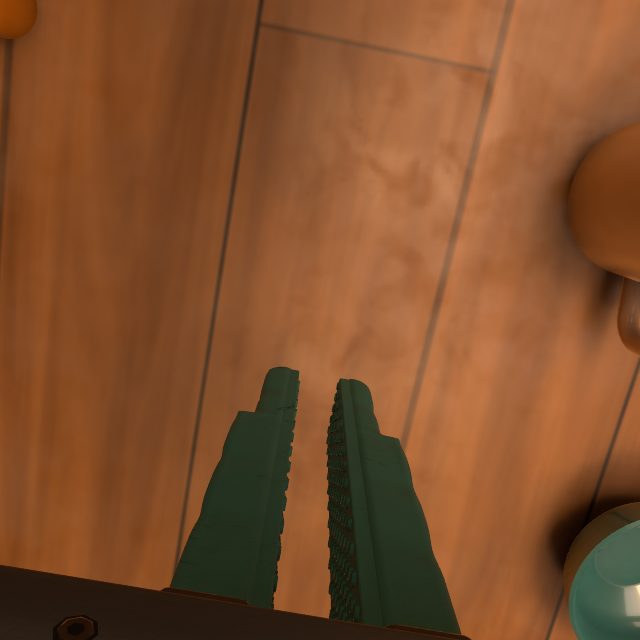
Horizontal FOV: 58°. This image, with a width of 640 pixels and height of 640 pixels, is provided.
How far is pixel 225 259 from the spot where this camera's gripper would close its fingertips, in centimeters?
15.5

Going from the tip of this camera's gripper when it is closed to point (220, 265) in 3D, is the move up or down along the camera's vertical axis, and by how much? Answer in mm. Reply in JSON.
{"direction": "up", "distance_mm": 62}

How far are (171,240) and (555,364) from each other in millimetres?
243

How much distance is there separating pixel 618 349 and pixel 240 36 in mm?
284

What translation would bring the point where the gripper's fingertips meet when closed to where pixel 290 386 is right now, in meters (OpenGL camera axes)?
(-0.007, 0.009, 0.021)

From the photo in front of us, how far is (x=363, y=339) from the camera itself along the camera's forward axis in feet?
1.138

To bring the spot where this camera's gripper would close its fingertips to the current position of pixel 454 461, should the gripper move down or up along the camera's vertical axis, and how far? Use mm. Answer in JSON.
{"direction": "down", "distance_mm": 60}

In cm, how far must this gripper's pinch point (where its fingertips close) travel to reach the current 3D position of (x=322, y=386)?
14.8

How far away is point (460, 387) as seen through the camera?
0.354 metres

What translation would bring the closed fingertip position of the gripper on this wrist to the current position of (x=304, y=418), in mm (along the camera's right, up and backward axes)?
(-7, -31, -153)

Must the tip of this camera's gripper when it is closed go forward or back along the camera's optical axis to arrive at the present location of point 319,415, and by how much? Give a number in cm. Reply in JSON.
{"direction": "forward", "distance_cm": 15.2}

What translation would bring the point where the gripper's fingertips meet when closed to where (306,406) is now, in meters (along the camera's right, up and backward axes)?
(-0.006, -0.023, -0.151)

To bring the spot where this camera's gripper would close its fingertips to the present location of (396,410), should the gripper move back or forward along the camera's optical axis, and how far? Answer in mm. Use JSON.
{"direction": "forward", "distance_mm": 152}

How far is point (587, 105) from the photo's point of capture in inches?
12.44

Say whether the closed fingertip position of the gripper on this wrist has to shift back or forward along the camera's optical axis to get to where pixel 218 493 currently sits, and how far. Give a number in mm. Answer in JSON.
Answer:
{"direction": "back", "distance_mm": 91}

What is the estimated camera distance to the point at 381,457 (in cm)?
14.5

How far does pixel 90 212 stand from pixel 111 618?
0.300 m

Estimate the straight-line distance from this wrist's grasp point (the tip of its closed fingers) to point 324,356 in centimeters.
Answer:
14.4

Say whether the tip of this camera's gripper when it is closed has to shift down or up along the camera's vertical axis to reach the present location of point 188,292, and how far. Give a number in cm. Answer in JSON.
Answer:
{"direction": "up", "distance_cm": 4.7}

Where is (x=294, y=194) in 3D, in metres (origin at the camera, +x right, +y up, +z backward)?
(-0.015, 0.072, -0.327)
